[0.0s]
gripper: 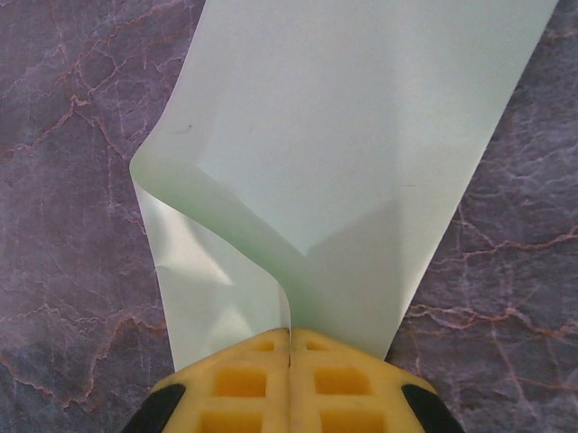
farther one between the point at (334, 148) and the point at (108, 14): point at (108, 14)
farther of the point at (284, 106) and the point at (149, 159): point at (149, 159)
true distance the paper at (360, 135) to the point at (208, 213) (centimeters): 5.3
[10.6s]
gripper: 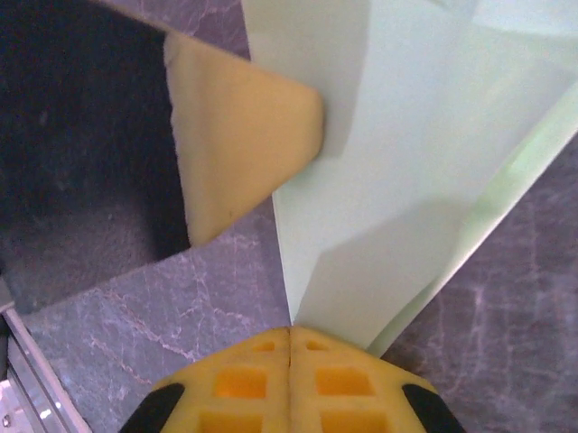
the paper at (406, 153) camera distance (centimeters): 7.3
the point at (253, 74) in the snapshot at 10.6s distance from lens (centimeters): 6.2
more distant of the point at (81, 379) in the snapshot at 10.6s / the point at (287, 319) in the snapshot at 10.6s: point at (81, 379) in the snapshot at 10.6s
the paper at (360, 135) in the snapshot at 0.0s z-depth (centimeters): 8.9
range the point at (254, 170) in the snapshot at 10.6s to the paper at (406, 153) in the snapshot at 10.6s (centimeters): 3.2
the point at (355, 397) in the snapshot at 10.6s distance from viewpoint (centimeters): 6.1
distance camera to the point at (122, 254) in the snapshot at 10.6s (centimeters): 6.0
